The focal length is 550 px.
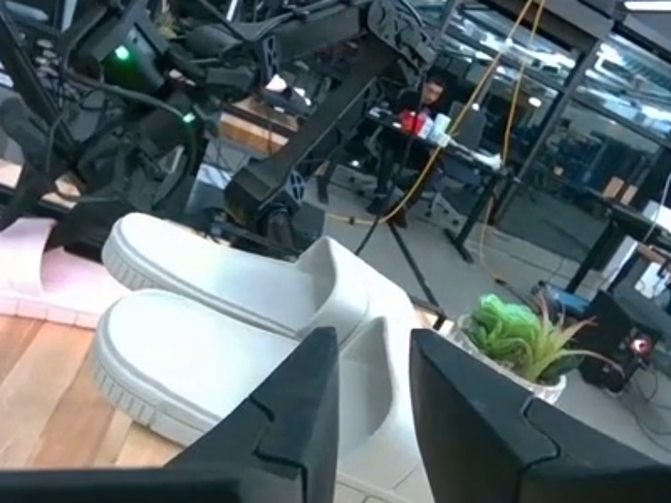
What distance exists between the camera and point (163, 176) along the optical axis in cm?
49.9

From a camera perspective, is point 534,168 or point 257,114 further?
point 534,168

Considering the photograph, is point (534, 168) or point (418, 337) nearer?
point (418, 337)

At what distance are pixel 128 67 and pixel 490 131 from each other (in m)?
4.795

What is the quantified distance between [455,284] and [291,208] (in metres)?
3.534

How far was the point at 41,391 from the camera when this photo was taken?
0.428 meters

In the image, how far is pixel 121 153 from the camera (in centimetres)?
47.9

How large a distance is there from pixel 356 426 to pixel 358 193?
14.807 ft

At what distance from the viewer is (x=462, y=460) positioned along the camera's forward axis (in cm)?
8.0

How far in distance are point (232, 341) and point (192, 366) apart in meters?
0.035

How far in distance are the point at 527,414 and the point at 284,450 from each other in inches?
1.27

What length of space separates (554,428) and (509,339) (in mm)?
518

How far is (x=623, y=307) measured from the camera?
345.6 cm

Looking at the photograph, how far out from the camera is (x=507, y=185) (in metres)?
5.013

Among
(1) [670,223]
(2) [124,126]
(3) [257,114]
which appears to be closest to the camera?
(2) [124,126]

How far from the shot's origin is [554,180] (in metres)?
4.988

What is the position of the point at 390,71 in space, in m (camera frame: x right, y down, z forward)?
(0.064, -0.213, 0.646)

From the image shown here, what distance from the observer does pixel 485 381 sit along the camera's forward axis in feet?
0.265

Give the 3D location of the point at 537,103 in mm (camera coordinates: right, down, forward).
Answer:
(1776, -1305, 4804)

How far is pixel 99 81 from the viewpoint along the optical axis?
1.444ft

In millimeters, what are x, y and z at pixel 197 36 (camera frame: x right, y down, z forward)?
(-123, -192, 486)

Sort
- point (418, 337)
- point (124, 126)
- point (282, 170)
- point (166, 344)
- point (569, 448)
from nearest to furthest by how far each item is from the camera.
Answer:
point (569, 448) → point (418, 337) → point (166, 344) → point (124, 126) → point (282, 170)

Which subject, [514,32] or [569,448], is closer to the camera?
[569,448]
